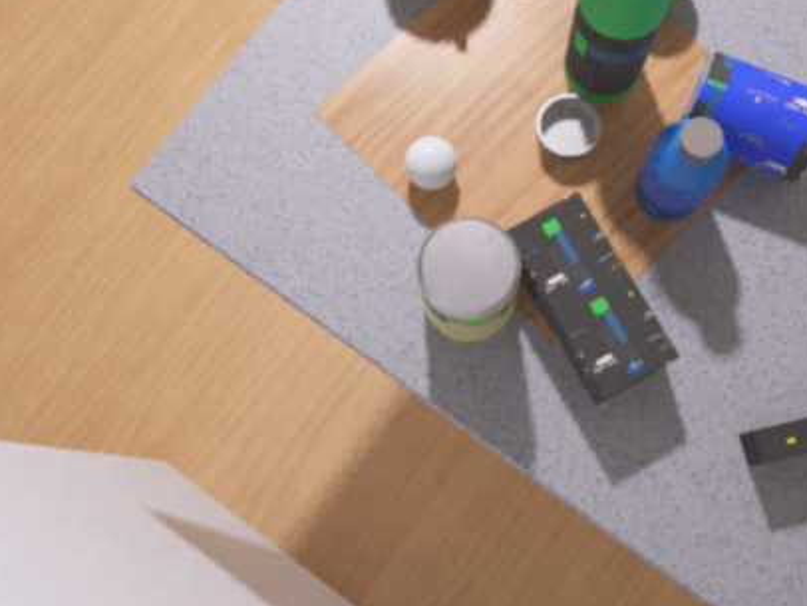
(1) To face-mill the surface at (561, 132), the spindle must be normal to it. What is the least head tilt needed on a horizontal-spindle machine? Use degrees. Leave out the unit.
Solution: 90
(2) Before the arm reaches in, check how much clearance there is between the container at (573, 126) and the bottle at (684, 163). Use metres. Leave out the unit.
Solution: 0.042
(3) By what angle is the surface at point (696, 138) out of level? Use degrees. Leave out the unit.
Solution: 0
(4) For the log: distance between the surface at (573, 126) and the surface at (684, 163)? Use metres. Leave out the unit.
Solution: 0.136
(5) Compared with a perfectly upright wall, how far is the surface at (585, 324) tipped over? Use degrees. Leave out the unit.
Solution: 90
